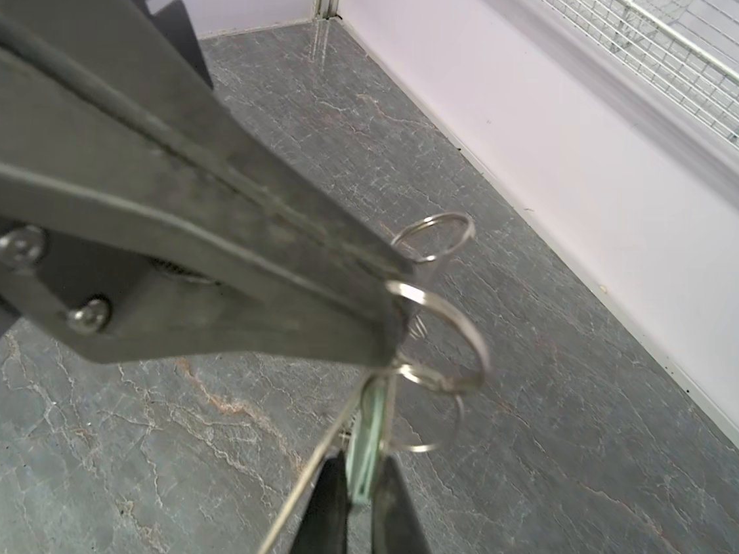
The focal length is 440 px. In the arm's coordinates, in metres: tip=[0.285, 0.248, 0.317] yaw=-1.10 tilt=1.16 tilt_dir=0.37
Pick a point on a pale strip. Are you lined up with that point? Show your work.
Pale strip: pixel (367, 439)
Spot straight below the gripper: (351, 482)
Offset right in the picture ≈ 0.000 m
Offset up in the picture ≈ 0.004 m
Picture right, in the arm's axes = (cos(yaw), sin(yaw)) = (cos(-1.10), sin(-1.10)) = (0.454, -0.891)
Picture up, in the arm's axes = (-sin(yaw), cos(yaw)) = (0.891, 0.454)
Move = offset right · picture right + offset up · picture up = 0.000 · (0.454, -0.891) + 0.004 · (0.891, 0.454) = (0.004, 0.002) m
New position = tip + move = (0.285, 0.248) + (0.004, 0.002) = (0.289, 0.250) m
Distance to move = √(0.004² + 0.002²) = 0.004 m
Lined up (within 0.02 m)? 0.004 < 0.02, so yes
